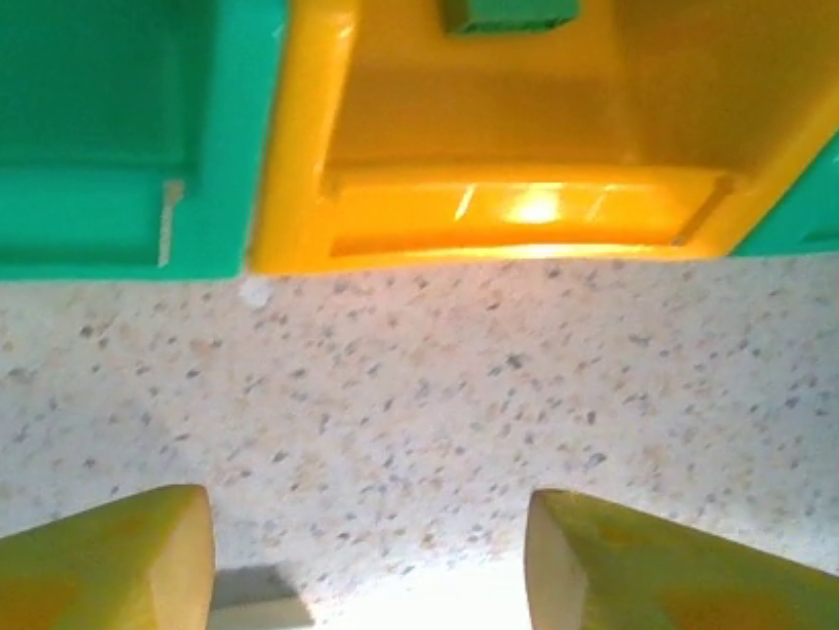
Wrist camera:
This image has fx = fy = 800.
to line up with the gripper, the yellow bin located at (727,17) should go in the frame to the left.
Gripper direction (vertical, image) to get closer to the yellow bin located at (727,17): up.
